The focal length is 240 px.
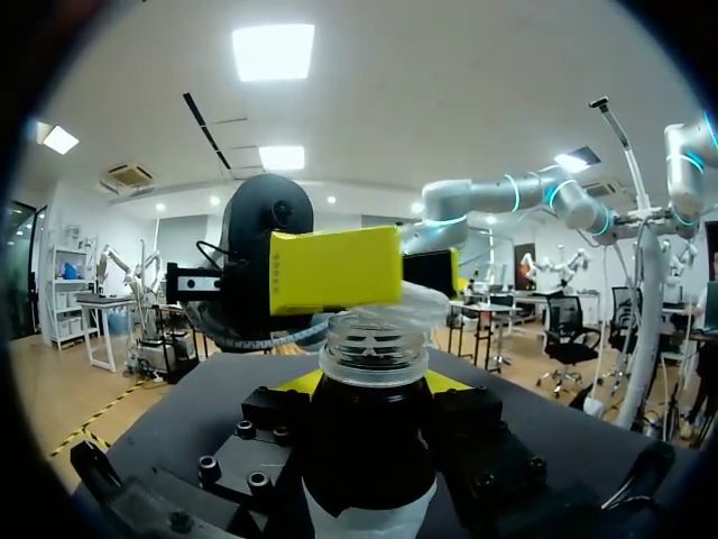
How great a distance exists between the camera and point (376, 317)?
8.1 cm

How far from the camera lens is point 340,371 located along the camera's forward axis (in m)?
0.081

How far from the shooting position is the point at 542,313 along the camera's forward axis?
4.310m

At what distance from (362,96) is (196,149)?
85.08 inches

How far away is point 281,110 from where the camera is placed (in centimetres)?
171.8

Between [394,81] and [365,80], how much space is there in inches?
9.38

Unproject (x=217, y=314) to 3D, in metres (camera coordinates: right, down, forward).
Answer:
(-0.106, 0.026, 0.143)

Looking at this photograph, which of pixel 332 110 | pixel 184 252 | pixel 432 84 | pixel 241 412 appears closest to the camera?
pixel 241 412

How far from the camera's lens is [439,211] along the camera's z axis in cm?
53.0

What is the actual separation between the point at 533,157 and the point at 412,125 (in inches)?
65.17

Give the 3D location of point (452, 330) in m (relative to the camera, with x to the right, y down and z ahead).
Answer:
(1.396, 0.862, 3.651)

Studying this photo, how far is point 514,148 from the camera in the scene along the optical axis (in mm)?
2132

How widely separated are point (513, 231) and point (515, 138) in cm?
348.0

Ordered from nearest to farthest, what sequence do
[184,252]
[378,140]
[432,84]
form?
[432,84] → [378,140] → [184,252]

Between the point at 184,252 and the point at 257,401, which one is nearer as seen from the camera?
the point at 257,401

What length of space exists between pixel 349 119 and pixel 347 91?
44.0 cm

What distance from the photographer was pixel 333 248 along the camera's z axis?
0.225 ft

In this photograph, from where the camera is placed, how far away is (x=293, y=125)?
6.589 ft

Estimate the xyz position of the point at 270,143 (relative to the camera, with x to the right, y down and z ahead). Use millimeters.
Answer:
(-1117, -1566, 2285)

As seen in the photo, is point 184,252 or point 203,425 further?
point 184,252

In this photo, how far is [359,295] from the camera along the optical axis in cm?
6.6

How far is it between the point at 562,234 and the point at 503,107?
4.058 meters

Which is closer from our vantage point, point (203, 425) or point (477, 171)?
point (203, 425)
